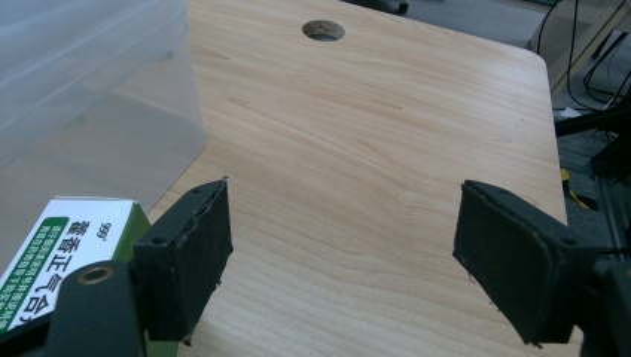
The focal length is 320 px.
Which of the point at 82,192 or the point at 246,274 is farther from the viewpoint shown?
the point at 246,274

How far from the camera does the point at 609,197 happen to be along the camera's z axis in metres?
1.034

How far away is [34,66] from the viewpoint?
0.112m

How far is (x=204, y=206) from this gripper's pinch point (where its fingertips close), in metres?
0.047

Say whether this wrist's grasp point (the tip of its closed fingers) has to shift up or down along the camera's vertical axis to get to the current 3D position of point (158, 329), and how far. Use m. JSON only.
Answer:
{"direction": "down", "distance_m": 0.025}

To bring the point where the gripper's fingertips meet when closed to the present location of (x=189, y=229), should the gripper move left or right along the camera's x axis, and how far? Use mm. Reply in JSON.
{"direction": "left", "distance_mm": 37}

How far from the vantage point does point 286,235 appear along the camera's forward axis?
0.672ft

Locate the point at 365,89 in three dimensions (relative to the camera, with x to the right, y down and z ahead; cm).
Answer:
(4.8, -8.4, 30.8)

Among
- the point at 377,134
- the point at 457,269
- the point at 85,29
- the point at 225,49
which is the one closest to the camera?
the point at 85,29

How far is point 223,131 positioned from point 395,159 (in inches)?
5.41

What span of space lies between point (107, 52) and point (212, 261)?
0.110 meters

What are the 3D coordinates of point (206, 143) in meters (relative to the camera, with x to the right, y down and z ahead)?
(-0.083, -0.027, 0.247)

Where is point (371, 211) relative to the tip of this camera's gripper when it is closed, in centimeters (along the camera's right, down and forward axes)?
(3.0, 1.6, 10.9)

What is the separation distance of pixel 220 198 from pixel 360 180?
15.8cm

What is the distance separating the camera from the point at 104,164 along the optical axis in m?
0.161

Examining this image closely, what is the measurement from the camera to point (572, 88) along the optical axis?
1.334 metres

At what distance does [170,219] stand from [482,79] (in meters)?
0.353

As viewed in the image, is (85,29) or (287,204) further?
(287,204)

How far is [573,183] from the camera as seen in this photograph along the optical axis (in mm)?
1063

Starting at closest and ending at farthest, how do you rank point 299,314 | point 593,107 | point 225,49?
1. point 299,314
2. point 225,49
3. point 593,107

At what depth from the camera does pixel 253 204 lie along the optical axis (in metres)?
0.217

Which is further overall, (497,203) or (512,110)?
(512,110)

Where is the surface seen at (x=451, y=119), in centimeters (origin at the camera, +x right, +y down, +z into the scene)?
(12.3, -5.3, 29.0)

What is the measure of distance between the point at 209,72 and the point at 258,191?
150 mm

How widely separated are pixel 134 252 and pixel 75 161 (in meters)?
0.109

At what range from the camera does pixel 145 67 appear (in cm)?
16.0

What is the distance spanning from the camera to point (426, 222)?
0.719ft
